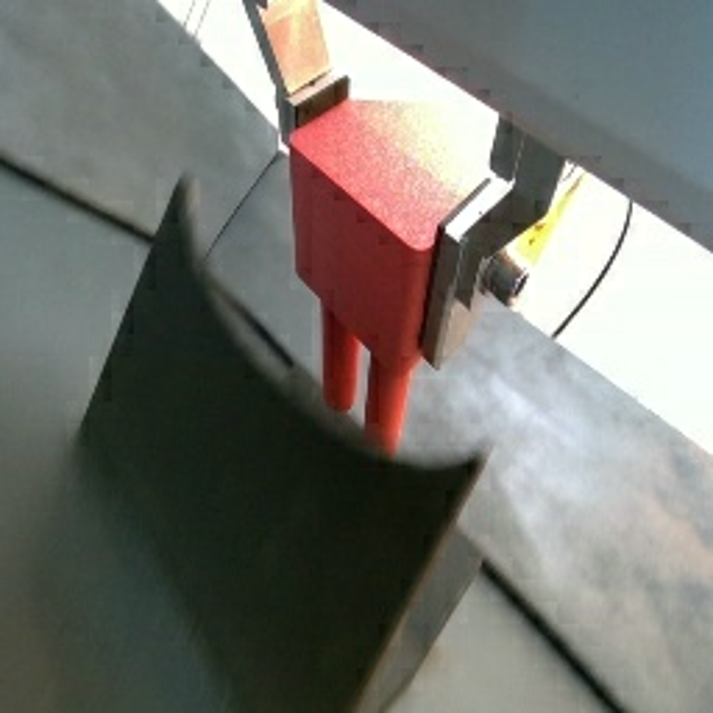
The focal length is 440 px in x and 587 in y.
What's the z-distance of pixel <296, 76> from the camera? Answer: 13.1 cm
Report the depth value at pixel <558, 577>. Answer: 28.9 cm
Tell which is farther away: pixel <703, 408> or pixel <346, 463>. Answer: pixel <703, 408>
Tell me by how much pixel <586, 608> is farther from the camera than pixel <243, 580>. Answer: 16.5 cm
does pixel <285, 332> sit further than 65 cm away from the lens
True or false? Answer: false
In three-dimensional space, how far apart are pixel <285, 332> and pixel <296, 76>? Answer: 28.7 cm
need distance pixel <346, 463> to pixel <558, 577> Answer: 25.0 cm
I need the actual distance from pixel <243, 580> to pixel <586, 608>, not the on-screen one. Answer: 25.7 cm
